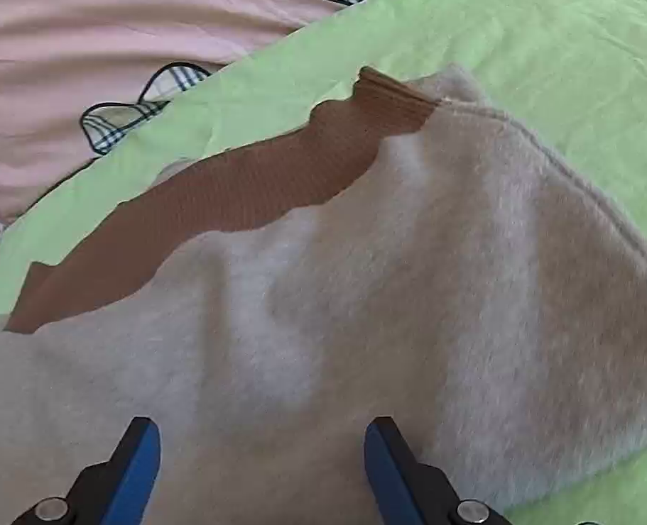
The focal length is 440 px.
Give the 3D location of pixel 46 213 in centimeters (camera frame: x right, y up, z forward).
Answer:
(-37.6, 7.8, 51.3)

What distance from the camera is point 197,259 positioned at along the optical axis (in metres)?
0.23

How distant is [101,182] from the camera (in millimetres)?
478

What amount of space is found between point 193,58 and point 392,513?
0.51m

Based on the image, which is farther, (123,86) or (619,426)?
(123,86)

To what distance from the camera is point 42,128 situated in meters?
0.49

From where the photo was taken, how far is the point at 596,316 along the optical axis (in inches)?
4.29

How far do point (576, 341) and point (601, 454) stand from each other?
0.03m

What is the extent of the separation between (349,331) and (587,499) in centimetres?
10.2

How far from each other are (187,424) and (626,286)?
170mm

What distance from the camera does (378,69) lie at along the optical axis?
34.3 centimetres

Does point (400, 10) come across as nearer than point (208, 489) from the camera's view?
No

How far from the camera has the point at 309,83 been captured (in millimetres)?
381

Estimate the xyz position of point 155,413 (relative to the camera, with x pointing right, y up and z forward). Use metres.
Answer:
(-0.074, -0.067, 0.177)

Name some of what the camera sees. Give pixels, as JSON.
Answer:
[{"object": "green sheet", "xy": [621, 59]}, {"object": "brown band", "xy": [223, 186]}]

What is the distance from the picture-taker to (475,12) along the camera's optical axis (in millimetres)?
324

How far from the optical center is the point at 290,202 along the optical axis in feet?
0.79

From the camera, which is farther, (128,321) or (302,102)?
(302,102)
